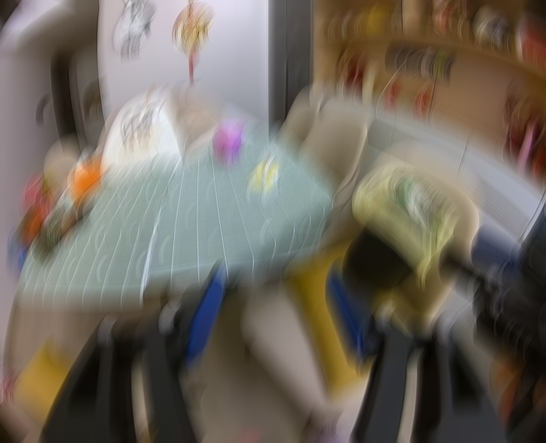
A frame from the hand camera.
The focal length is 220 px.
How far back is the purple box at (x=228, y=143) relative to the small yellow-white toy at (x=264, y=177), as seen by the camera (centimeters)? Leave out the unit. 15.5
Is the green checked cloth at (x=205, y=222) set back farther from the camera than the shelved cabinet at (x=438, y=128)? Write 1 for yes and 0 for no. 0
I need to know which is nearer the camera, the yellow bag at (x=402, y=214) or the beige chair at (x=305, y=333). yellow bag
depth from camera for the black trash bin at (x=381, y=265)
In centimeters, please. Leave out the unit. 46.8
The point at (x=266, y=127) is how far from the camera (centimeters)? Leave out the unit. 244.1
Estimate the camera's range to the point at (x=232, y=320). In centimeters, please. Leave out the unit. 105.5
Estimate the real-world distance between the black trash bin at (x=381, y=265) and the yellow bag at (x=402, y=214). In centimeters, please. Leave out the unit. 14.5
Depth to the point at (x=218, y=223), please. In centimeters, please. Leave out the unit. 44.4
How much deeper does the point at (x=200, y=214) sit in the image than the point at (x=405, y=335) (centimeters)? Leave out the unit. 40.3
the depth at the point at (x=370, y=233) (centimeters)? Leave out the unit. 48.6
